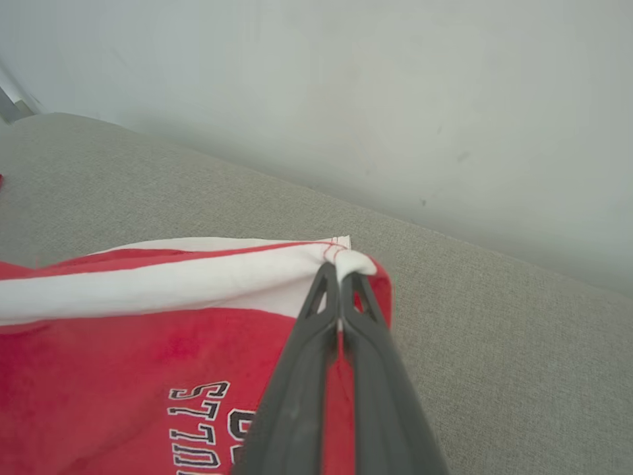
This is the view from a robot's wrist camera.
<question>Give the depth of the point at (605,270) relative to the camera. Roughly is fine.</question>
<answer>approx. 34 centimeters</answer>
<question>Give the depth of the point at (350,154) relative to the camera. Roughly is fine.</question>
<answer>approx. 43 centimeters</answer>
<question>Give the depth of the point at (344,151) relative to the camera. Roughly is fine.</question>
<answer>approx. 43 centimeters</answer>
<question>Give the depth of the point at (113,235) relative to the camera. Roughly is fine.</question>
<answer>approx. 31 centimeters</answer>
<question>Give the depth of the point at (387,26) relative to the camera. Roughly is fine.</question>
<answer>approx. 29 centimeters</answer>
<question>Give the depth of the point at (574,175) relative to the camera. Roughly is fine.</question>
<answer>approx. 29 centimeters</answer>
